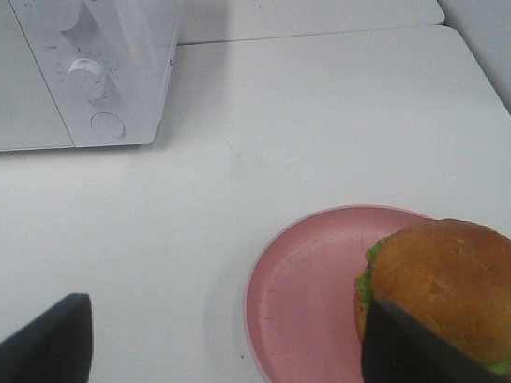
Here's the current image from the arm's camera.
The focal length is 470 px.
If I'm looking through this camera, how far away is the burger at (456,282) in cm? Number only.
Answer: 28.1
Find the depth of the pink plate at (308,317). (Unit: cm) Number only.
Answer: 37.9
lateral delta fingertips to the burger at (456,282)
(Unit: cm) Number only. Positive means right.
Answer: 13.7
